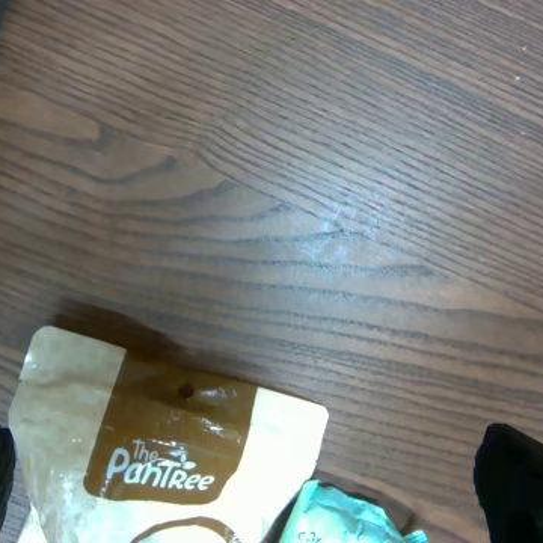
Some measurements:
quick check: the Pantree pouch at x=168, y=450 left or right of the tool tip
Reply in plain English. Aligning the TCP with the Pantree pouch at x=168, y=450 requires a shift to the left.
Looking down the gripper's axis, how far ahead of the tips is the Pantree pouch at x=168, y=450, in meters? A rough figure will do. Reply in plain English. The fingertips would draw even with the Pantree pouch at x=168, y=450 after a forward move of 0.10 meters.
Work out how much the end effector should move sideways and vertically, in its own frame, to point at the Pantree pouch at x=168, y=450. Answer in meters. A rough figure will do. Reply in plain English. The alignment correction needed for the Pantree pouch at x=168, y=450 in the gripper's frame is 0.03 meters left and 0.10 meters down.
